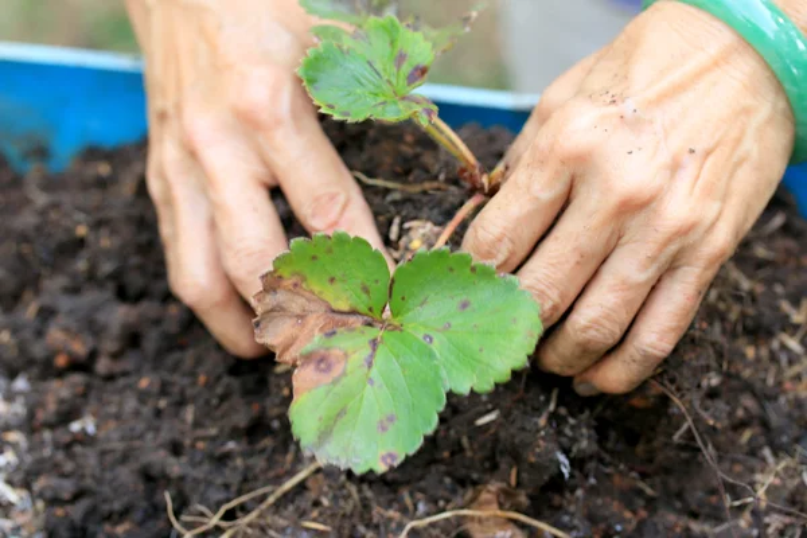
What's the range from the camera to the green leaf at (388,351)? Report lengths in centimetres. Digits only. 32.3
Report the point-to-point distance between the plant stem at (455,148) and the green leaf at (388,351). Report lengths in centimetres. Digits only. 7.7
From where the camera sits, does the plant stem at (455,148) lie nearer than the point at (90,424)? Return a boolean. true
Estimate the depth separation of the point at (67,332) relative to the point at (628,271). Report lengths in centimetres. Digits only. 11.4
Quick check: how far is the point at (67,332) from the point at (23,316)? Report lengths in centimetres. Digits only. 3.6
